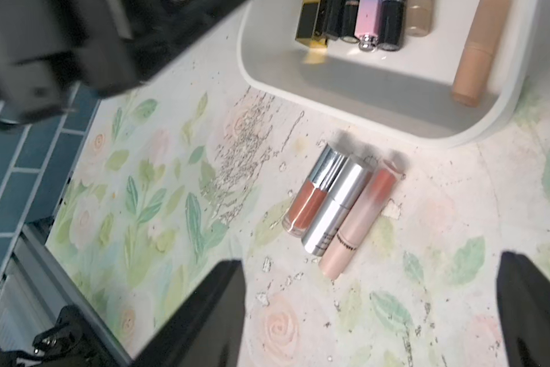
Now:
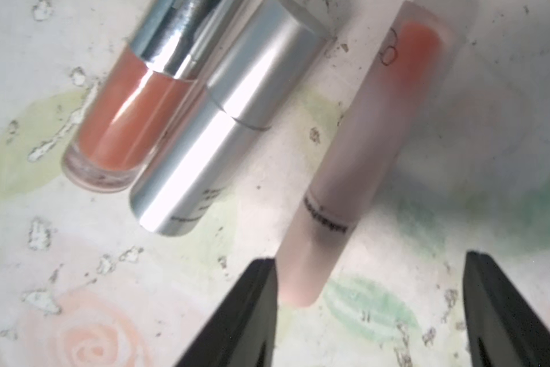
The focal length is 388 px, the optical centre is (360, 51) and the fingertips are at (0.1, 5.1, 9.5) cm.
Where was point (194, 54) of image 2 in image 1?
[328, 180]
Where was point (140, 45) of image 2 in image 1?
[311, 177]
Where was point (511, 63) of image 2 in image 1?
[447, 186]
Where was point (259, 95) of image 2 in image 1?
[349, 194]
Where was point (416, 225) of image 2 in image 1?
[411, 266]
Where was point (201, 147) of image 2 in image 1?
[327, 216]
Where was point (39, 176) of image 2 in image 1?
[271, 236]
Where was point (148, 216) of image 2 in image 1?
[308, 246]
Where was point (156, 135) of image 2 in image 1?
[313, 214]
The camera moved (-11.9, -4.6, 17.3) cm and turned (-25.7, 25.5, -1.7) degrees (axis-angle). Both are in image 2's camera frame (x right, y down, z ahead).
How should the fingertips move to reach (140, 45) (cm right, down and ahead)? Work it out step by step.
Same point in image 1: (311, 177)
Lens distortion: small, but non-square pixels can throw off triangulation
Depth by eye ≈ 11.3 cm
Right of the camera = (x - centre x) * depth / focal length = (140 - 360) * 11.3 / 388 = -6.4 cm
Down from the camera = (y - centre y) * depth / focal length = (45 - 51) * 11.3 / 388 = -0.2 cm
Offset = (right, down, depth) - fingertips = (-6.4, -0.2, 11.3) - (0.1, 5.1, 9.5) = (-6.5, -5.3, 1.8) cm
Would the fingertips close on that exact spot? no
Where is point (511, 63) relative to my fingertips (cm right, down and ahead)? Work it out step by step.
Same point in image 1: (447, 186)
Lens distortion: small
Without the rotation = (447, 186) rotated by (25.7, -25.5, 1.7) degrees = (267, 4)
Disparity in x = 267 - 511 = -244 px
Pixels from centre = 267 - 360 = -93 px
Depth = (focal length * move right - pixels from centre * move ahead) / disparity = (388 * (-11.9) - (-93) * 17.3) / (-244) = (-4617.2 - (-1608.9)) / (-244) = -3008.3 / (-244) = 12.3 cm
Right of the camera = (x - centre x) * depth / focal length = (511 - 360) * 12.3 / 388 = 4.8 cm
Down from the camera = (y - centre y) * depth / focal length = (63 - 51) * 12.3 / 388 = 0.4 cm
Offset = (right, down, depth) - fingertips = (4.8, 0.4, 12.3) - (0.1, 5.1, 9.5) = (4.7, -4.7, 2.8) cm
Would the fingertips close on that exact spot? no
